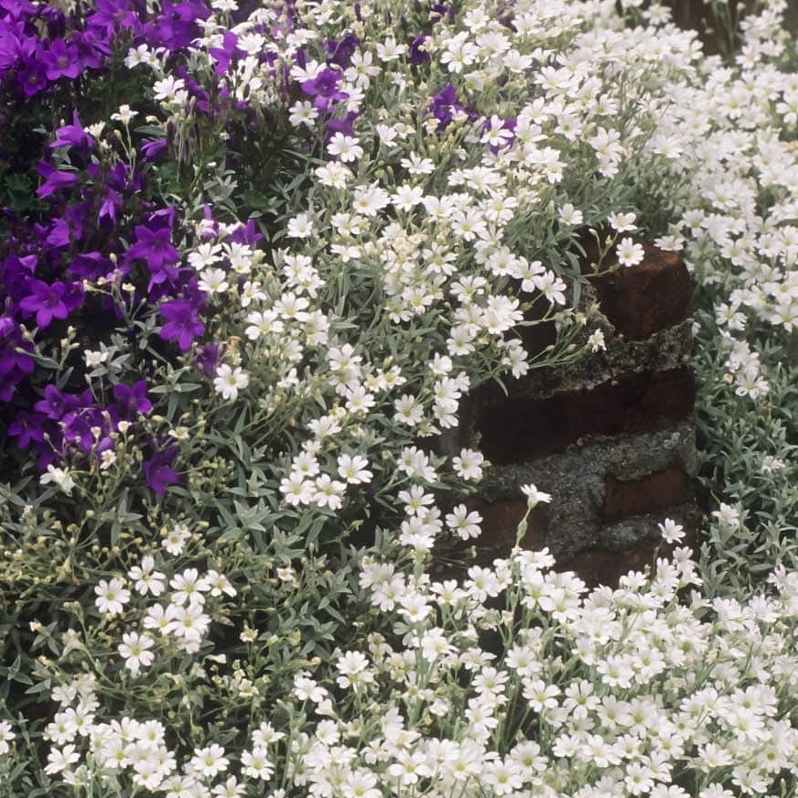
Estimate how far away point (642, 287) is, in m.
3.803
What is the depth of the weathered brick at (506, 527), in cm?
374.0
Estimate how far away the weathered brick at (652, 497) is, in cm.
388.3
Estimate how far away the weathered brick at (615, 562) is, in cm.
389.6
